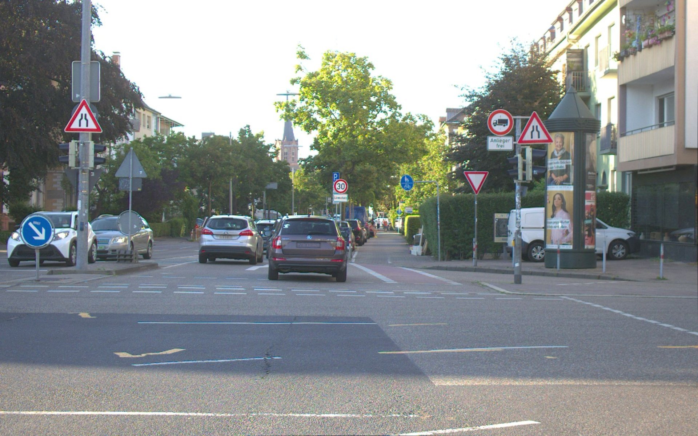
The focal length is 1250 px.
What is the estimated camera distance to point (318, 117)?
2520 inches

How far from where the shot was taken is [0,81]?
5626 centimetres

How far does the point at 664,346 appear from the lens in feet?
43.5

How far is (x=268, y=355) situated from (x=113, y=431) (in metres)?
4.36

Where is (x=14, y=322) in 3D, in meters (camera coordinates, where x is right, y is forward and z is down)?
(-4.08, 15.27, 1.32)

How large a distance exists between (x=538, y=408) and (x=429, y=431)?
3.87ft

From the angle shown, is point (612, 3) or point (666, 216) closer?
point (666, 216)

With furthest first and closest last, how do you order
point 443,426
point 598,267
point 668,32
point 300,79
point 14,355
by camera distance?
1. point 300,79
2. point 668,32
3. point 598,267
4. point 14,355
5. point 443,426

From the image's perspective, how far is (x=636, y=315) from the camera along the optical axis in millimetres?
18186

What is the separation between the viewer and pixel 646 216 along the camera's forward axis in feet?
149

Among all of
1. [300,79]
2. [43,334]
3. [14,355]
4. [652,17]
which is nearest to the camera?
[14,355]

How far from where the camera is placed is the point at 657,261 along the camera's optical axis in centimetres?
3958

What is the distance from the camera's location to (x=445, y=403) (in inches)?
357

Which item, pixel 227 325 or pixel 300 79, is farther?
pixel 300 79

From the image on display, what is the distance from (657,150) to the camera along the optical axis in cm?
4153

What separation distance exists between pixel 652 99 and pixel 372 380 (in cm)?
3675

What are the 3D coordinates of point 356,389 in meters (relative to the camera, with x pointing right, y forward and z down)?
(0.08, 9.82, 1.38)

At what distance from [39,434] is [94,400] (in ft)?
4.27

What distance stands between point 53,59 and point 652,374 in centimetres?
5068

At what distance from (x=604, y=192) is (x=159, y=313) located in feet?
103

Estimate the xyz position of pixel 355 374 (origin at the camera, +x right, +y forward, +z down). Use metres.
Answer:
(0.08, 10.63, 1.36)

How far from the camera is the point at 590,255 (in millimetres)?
36564

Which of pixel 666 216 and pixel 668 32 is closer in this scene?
pixel 668 32
